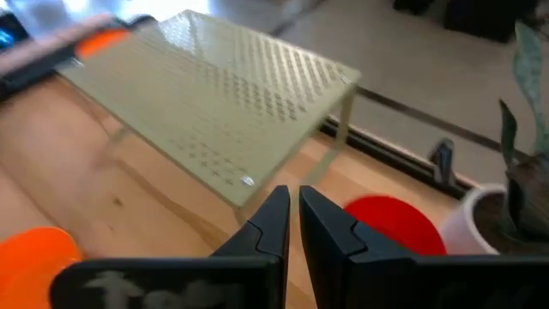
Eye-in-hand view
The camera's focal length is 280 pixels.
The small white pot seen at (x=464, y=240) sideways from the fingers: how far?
right by 0.19 meters
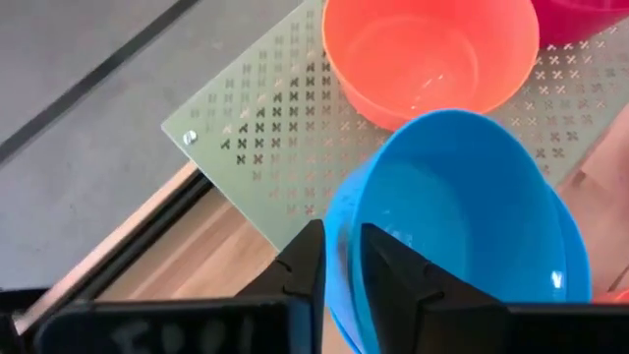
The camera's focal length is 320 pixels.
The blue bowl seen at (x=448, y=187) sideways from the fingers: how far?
right by 0.05 meters
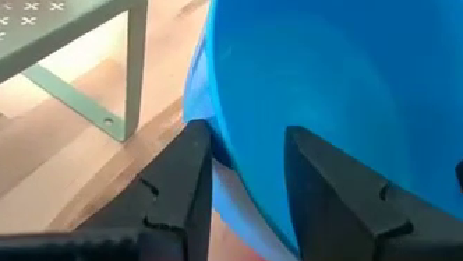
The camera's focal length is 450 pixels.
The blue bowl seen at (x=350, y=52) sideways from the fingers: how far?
right by 0.05 meters
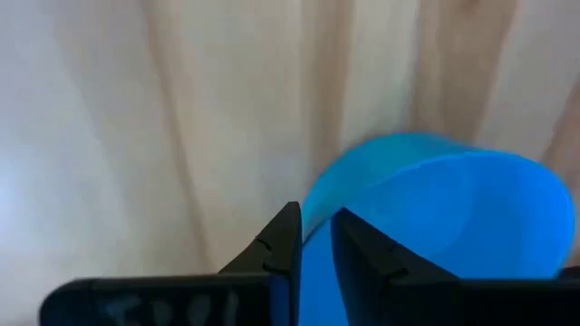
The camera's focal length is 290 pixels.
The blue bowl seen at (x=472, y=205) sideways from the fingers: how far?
right by 0.08 meters
